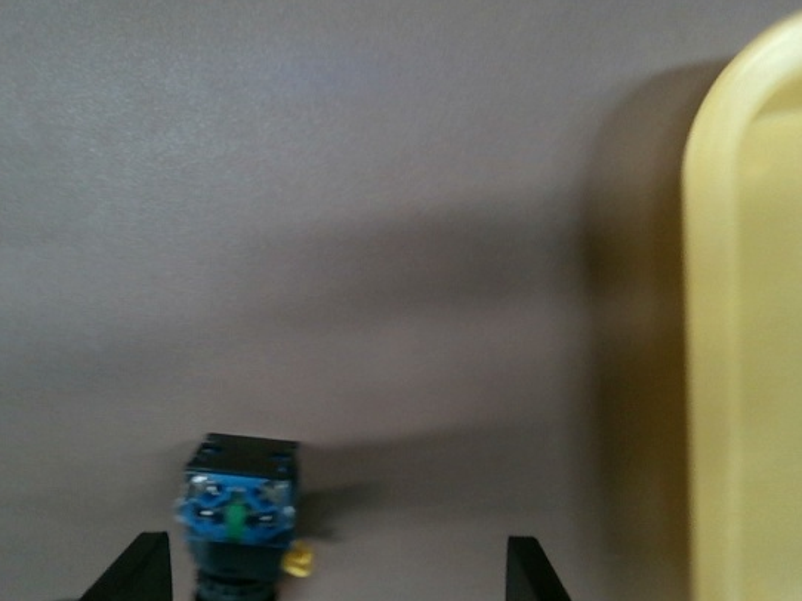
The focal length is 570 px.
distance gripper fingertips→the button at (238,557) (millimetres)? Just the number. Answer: 41
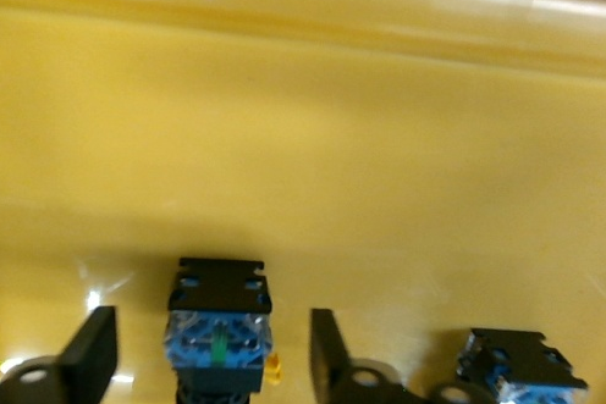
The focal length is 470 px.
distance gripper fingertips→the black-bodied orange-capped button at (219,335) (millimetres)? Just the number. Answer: 5
